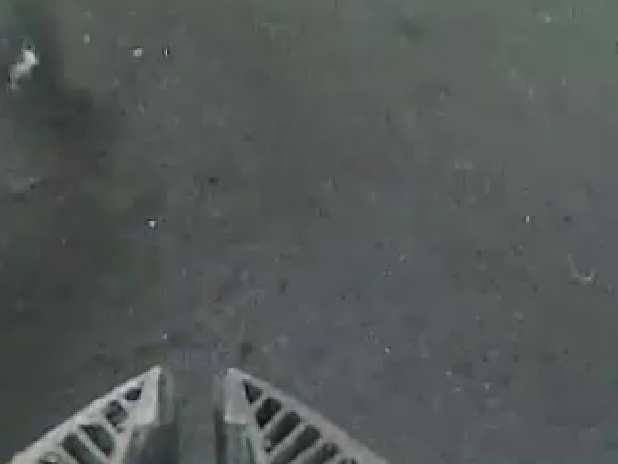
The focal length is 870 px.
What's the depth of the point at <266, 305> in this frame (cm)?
24.3 cm
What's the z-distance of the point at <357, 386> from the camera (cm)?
23.5 cm
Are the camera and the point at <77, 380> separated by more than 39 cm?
no
